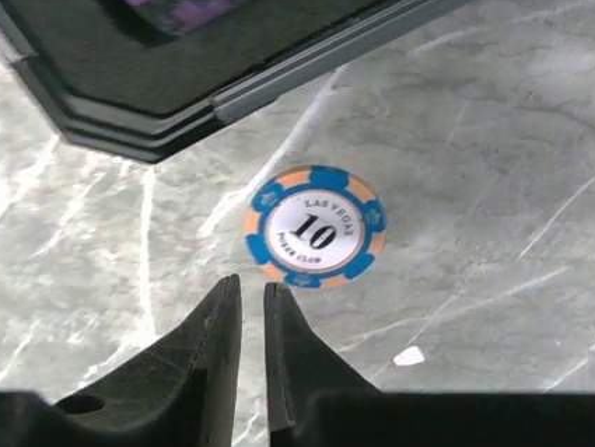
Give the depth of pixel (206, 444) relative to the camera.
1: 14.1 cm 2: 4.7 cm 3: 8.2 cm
3
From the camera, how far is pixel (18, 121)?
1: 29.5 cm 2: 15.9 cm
2
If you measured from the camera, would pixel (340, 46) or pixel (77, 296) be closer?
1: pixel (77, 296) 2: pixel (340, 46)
2
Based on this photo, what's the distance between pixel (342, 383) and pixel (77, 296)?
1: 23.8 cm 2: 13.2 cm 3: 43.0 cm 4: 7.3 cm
2
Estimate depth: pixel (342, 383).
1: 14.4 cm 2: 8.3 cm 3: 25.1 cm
2
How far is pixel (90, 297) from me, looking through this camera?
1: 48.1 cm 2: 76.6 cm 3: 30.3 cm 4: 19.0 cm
4
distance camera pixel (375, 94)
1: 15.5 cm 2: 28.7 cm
1
